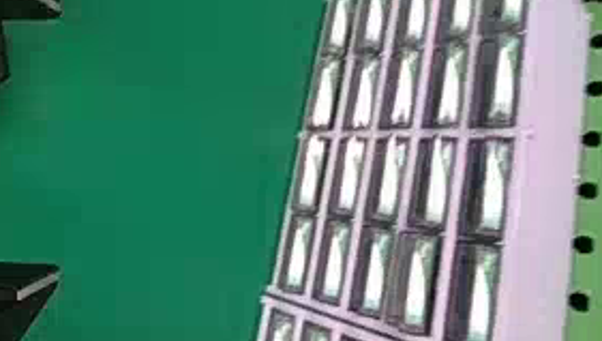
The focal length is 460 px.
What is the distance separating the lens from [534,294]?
0.38m

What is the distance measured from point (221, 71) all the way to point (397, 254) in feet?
0.72

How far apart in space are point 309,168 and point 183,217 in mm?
132

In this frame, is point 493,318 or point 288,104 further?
point 288,104

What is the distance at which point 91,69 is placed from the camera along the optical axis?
0.33 metres

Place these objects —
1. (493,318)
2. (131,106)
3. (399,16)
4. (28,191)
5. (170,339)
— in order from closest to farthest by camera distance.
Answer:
1. (28,191)
2. (493,318)
3. (131,106)
4. (170,339)
5. (399,16)

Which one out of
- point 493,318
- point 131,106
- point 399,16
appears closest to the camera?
point 493,318

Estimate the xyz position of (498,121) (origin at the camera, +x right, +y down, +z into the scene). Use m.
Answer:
(0.144, -0.037, 0.350)

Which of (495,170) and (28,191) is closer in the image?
(28,191)

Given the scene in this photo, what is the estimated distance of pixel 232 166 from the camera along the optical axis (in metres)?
0.43

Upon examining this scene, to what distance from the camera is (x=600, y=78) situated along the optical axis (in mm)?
462

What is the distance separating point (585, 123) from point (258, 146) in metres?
0.32

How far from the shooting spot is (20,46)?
29.2cm

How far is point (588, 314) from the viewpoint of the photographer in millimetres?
429

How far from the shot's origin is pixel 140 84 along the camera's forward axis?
0.36 metres

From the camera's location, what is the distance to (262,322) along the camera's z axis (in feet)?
1.51

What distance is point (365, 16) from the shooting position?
1.545ft

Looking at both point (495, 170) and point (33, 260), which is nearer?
point (33, 260)

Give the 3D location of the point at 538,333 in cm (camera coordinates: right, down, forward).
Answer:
(18.5, 12.7, 38.5)

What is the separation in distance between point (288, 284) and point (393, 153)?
156mm

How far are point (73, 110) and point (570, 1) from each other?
43.5 cm

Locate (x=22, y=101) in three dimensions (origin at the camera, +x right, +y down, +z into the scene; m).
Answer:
(-0.189, -0.046, 0.295)

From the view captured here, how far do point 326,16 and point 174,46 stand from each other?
0.641 ft
